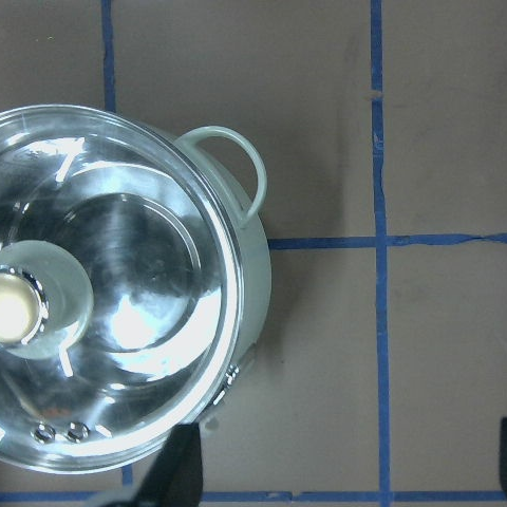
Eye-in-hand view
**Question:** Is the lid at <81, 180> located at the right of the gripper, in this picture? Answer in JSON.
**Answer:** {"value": false}

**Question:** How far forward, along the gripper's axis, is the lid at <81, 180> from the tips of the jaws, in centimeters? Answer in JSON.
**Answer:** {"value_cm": 23.9}

